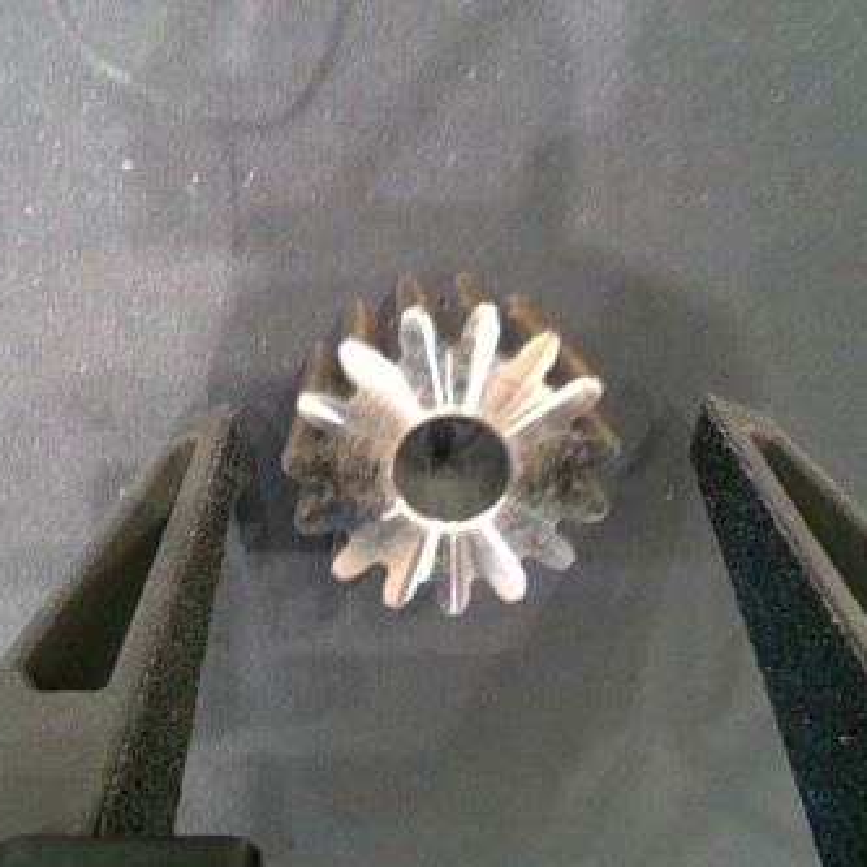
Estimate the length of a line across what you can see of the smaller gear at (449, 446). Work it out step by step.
Physical size ≈ 3.9 cm
Edge pixels: (336, 548), (563, 345)
Size in the image = √((563 − 336)² + (548 − 345)²) = 305 px
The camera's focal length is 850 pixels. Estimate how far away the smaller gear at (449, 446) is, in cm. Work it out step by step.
Distance = focal length × physical size / size in the image = 850 × 3.9 / 305 = 10.9 cm
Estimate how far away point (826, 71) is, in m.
0.112
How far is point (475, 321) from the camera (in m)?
0.099
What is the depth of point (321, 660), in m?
0.147
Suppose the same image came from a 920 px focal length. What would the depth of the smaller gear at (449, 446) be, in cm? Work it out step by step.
Distance = focal length × physical size / size in the image = 920 × 3.9 / 305 = 11.8 cm
